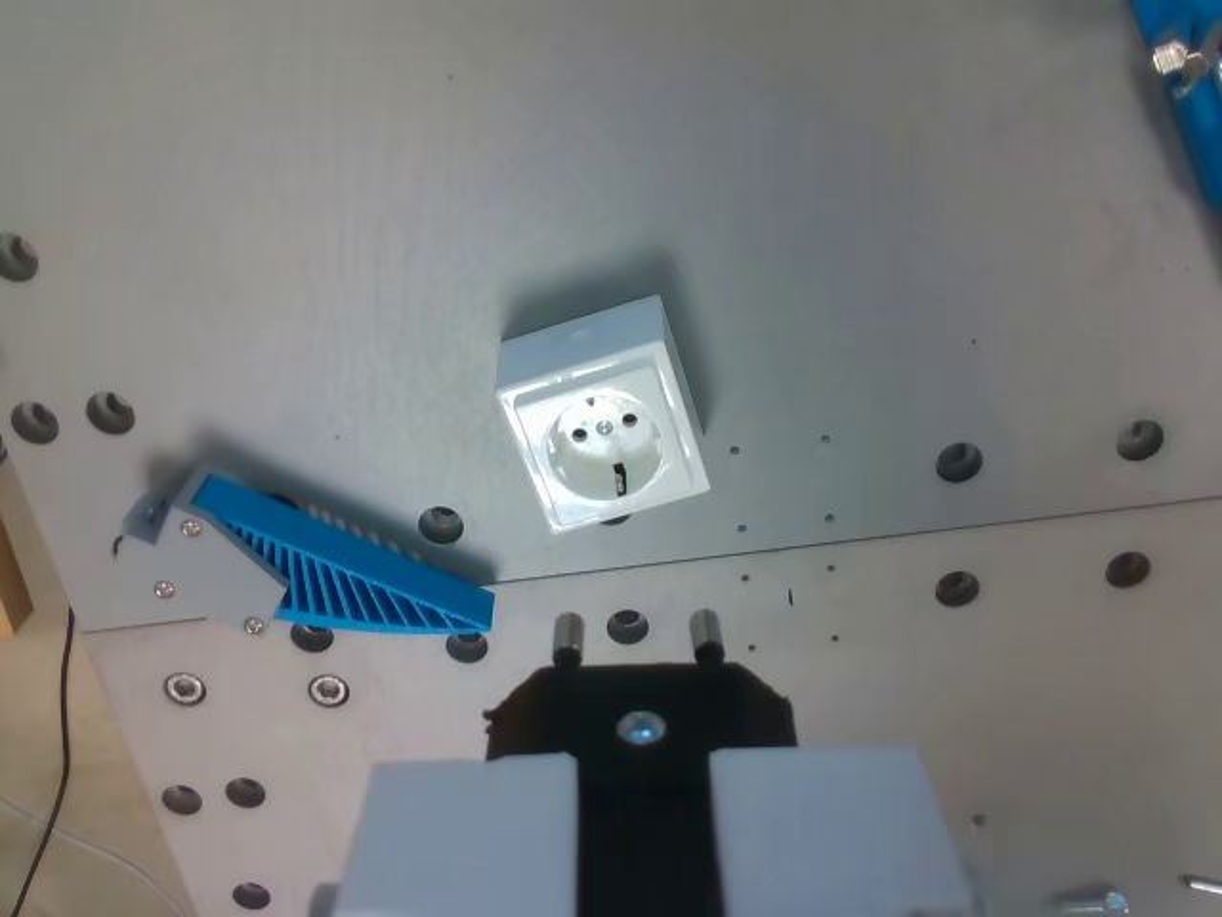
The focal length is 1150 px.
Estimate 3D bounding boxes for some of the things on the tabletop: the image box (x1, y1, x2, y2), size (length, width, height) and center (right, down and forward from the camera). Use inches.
white power socket: [496, 296, 708, 531], [2.4, 2.4, 2.0], [-0.1, -0.8, 16.6] in
blue plastic bracket: [191, 474, 495, 634], [4.8, 1.4, 1.4], [-4.3, 1.7, 18.3] in

